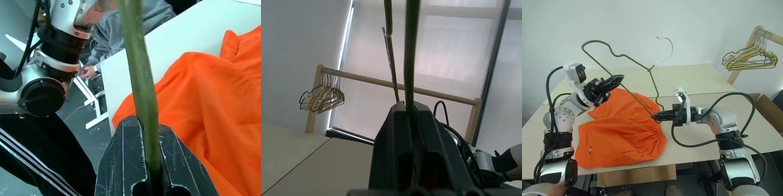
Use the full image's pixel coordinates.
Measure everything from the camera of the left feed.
nearest pick (point (257,157), point (39,0)) - Point (257,157).
camera range to point (218,145) - 224 millimeters.
shallower of point (230,62) and point (246,155) - Point (246,155).
point (257,157) ↔ point (39,0) distance - 305 millimeters.
